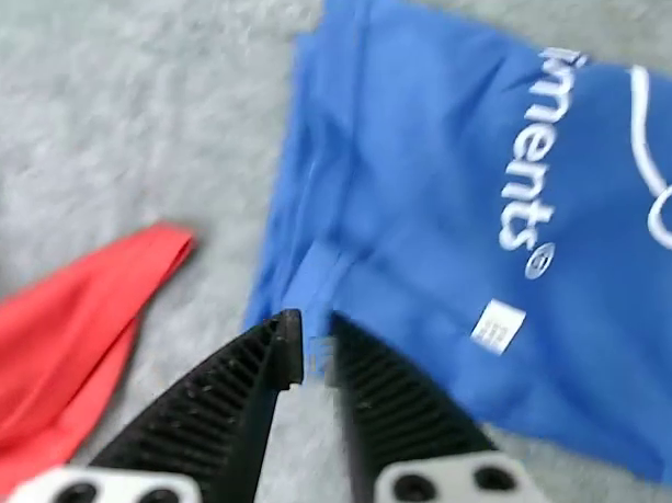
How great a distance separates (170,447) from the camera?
84 mm

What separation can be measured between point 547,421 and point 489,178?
10.3 centimetres

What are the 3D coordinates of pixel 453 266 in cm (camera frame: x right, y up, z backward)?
(4.7, -0.6, -20.0)

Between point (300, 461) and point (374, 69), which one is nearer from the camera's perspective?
point (374, 69)

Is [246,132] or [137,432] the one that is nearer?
[137,432]

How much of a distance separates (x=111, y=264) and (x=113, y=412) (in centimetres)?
7.8

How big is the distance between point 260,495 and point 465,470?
0.538ft

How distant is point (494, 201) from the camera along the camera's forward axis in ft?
0.643

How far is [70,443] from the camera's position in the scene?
19.0 cm

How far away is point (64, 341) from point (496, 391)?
0.543ft

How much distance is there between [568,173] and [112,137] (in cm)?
17.8

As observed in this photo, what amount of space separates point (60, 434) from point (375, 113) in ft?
0.565

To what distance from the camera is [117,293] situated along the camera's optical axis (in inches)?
6.90

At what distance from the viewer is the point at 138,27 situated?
0.186 m

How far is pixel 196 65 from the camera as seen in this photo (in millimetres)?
189

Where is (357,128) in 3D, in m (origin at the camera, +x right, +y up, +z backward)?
(0.008, 0.047, -0.190)

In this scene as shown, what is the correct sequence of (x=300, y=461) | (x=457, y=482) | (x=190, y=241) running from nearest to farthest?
(x=457, y=482) → (x=190, y=241) → (x=300, y=461)

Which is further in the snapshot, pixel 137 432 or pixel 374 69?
pixel 374 69

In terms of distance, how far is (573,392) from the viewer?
0.687 feet

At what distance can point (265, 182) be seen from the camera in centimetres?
19.5

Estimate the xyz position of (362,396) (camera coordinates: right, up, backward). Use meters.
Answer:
(0.005, -0.028, -0.098)

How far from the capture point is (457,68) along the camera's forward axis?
0.187 meters

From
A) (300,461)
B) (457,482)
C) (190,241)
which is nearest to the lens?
(457,482)
